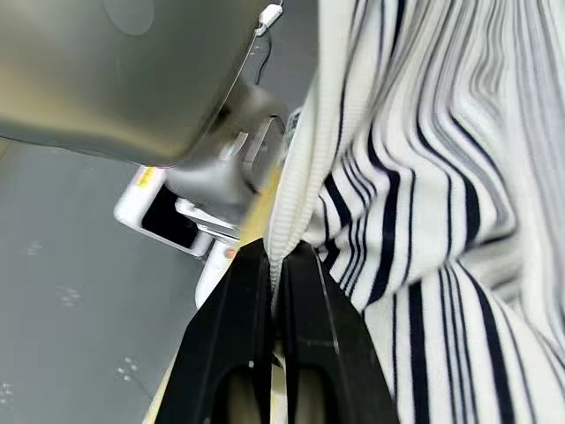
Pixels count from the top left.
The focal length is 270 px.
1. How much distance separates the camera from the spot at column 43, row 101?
0.09 m
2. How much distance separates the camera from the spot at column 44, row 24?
0.08 m
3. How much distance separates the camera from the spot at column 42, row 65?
0.09 m
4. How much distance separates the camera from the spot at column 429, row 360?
0.09 m
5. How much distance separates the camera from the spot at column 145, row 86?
0.11 m
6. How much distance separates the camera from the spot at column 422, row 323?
0.09 m
